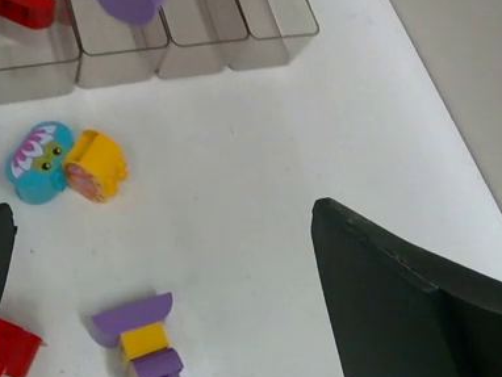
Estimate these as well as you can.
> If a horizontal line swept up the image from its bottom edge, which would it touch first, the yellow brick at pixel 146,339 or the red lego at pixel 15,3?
the yellow brick
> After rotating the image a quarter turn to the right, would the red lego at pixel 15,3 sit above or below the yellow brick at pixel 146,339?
above
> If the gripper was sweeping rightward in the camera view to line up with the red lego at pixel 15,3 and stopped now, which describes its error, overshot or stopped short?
overshot
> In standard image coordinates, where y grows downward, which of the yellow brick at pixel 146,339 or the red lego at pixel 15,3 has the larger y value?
the yellow brick
